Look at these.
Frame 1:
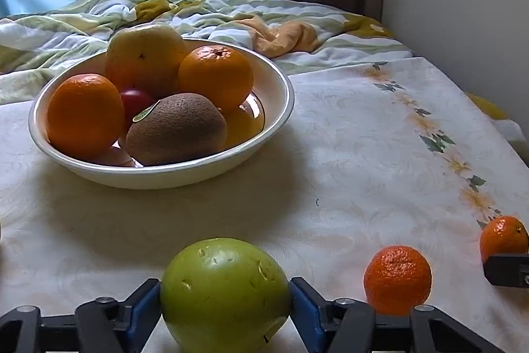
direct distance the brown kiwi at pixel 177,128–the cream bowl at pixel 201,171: 3 centimeters.
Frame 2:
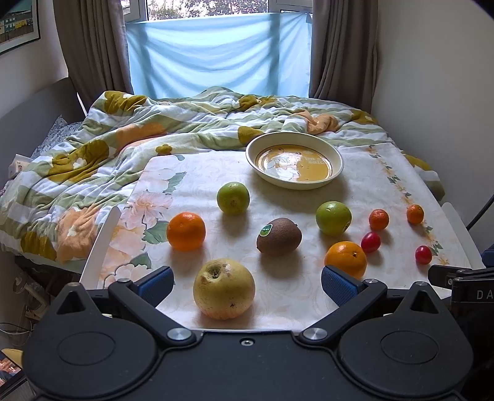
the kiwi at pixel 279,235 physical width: 6 centimeters.
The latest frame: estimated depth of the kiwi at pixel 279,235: 29 centimeters.
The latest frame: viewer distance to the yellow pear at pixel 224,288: 22 centimeters.
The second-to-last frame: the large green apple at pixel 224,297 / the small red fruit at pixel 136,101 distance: 18 centimeters.
